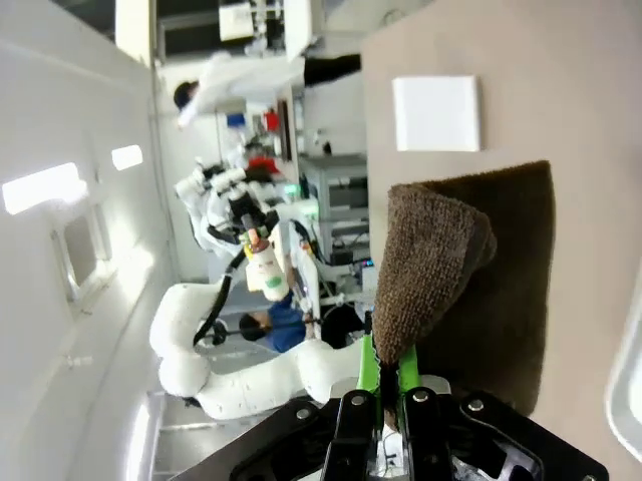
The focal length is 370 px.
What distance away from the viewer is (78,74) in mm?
2486

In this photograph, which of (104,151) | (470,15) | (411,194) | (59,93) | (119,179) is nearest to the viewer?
(411,194)

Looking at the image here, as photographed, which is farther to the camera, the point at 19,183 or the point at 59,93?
the point at 59,93

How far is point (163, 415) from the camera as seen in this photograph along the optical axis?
3544 mm

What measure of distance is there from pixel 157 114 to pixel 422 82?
18.850 feet

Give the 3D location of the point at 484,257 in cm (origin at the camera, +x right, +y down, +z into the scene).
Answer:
(6.2, 0.2, 12.6)

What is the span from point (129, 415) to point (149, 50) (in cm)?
480.3

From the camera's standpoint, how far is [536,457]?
0.217 ft

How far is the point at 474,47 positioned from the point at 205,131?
18.896ft

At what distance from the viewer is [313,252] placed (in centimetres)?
242.7

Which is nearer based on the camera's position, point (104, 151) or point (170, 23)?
point (104, 151)

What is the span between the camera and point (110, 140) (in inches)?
131.78

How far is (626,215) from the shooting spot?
0.25 m

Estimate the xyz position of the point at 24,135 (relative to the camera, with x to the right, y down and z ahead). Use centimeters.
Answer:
(-187.8, -74.8, 173.9)

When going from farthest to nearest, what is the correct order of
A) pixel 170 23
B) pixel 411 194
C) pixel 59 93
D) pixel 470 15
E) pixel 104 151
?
pixel 170 23 > pixel 104 151 > pixel 59 93 > pixel 470 15 > pixel 411 194

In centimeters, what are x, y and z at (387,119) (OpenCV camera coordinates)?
(15.6, -28.7, 75.2)

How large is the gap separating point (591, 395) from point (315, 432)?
15.10 inches

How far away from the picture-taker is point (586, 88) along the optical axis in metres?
0.26

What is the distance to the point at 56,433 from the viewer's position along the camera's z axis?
166.3 centimetres

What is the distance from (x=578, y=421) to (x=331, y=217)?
1.97m

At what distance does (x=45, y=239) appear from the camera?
200.4cm

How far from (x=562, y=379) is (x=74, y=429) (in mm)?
2679

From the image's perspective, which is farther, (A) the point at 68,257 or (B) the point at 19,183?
(A) the point at 68,257
